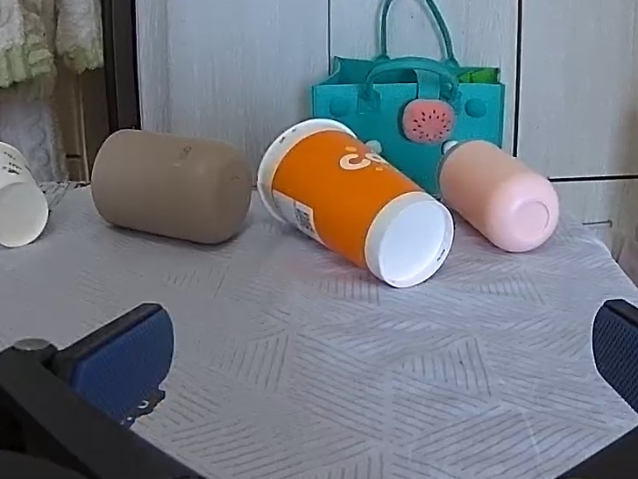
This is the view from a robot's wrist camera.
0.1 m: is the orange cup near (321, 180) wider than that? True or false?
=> False.
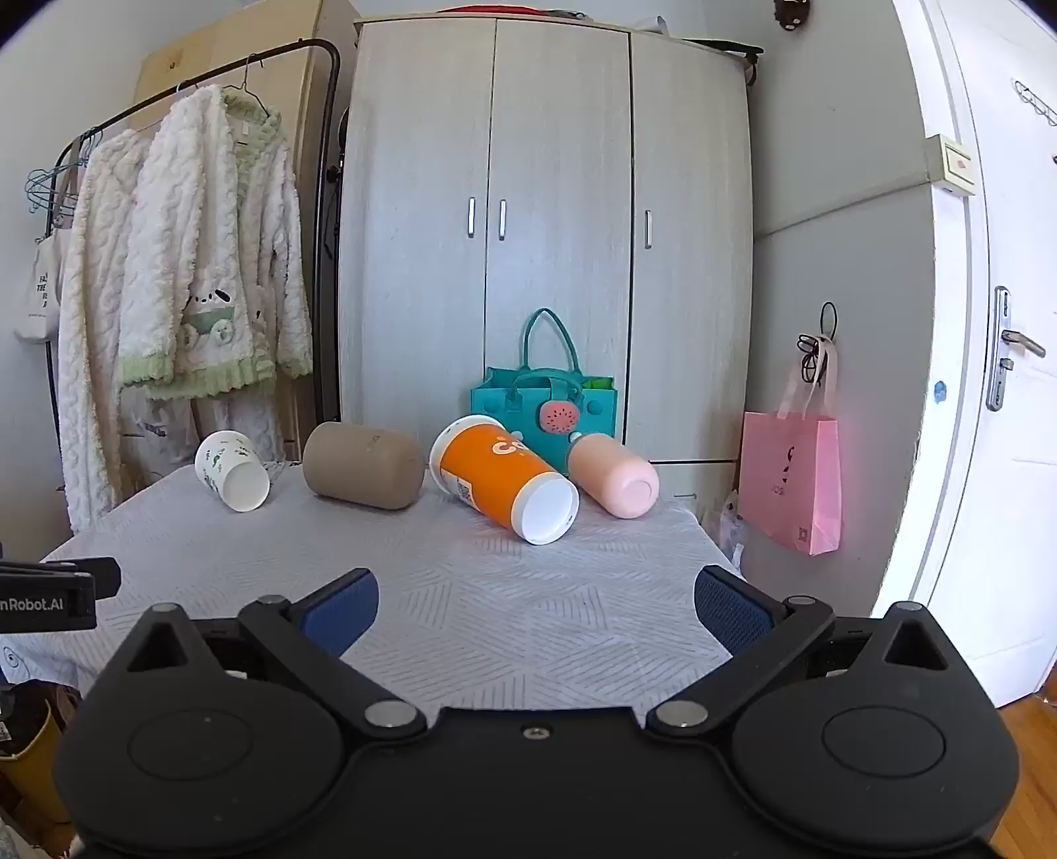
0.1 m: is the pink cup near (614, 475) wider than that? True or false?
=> False.
